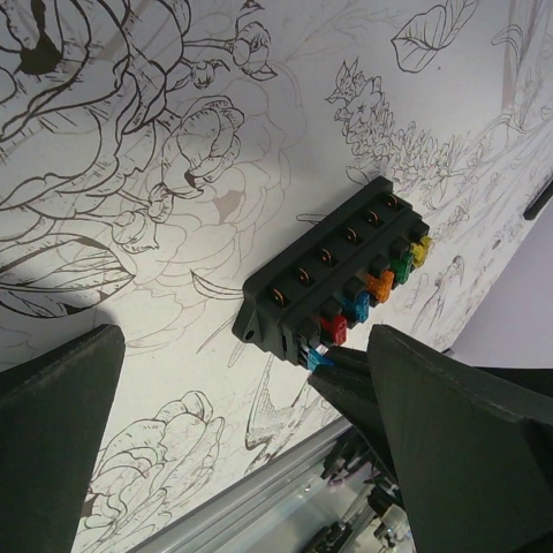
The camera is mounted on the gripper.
**Question:** Left or right: which way must the jaws travel to line up with the yellow fuse @ <419, 250>?
**Answer:** right

**Question:** Left or right: which way must the jaws travel to line up with the green fuse @ <401, 265>?
**Answer:** right

**Question:** From this vantage point, how far off is the green fuse @ <401, 265> in cm?
**Answer:** 21.9

**Question:** Robot self-check: advance 10 cm in gripper direction; still short of the yellow fuse @ <419, 250>? True or false?
**Answer:** False

